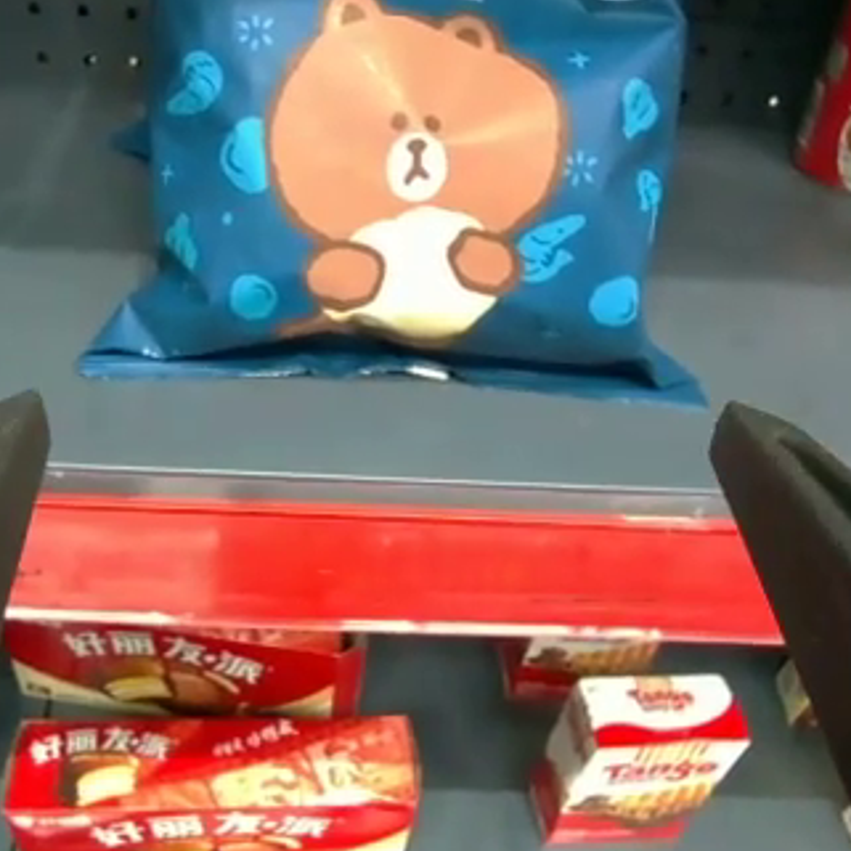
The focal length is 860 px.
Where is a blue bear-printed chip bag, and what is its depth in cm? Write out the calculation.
Position in the image: (409, 147)
Edges: (153, 165), (664, 187)
Apparent size = sqrt((664 - 153)**2 + (187 - 165)**2) = 511 px
Real size ~ 16.2 cm
Distance from the camera = focal length * real size / apparent size = 860 * 16.2 / 511 = 27.3 cm
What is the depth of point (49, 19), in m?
0.46
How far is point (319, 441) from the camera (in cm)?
27.2
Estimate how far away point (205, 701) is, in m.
0.63
